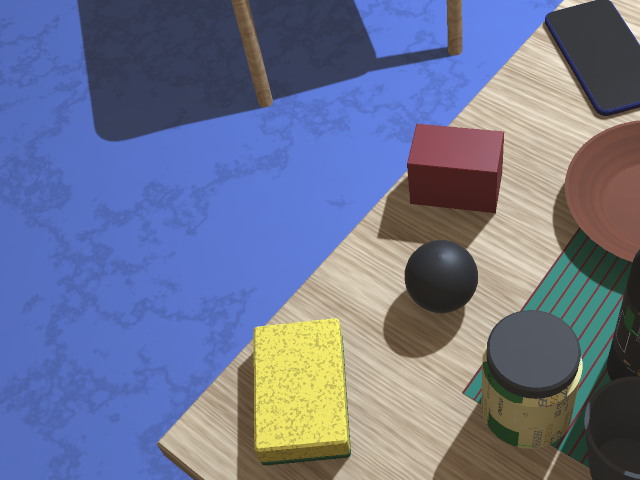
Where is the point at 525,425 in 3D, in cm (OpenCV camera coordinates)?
(14.6, 13.2, 66.1)

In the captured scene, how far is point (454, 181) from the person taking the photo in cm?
80.5

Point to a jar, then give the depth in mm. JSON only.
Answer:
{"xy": [530, 378], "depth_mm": 625}

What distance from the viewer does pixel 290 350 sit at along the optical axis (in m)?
0.741

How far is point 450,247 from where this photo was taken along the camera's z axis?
74.5 centimetres

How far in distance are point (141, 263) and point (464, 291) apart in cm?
95.9

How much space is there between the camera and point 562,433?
69.2cm

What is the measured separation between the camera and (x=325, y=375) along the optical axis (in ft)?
2.376

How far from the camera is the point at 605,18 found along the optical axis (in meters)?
0.939

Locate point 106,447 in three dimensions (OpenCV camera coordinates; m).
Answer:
(-0.324, 0.315, 1.408)

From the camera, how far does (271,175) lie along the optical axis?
1.675 m

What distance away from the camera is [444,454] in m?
0.707

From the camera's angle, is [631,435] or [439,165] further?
[439,165]

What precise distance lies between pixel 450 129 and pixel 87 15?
4.564 ft

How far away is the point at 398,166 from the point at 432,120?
0.122 m

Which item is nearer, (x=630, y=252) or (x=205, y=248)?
(x=630, y=252)

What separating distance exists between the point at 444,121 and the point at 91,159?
0.666 m

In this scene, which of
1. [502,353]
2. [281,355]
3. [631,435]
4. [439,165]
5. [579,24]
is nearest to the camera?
[502,353]

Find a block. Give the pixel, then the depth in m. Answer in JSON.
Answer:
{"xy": [455, 167], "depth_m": 0.791}
